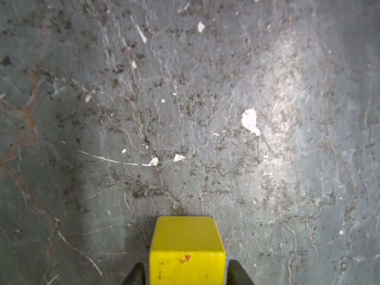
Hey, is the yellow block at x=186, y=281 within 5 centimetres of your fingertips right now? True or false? True
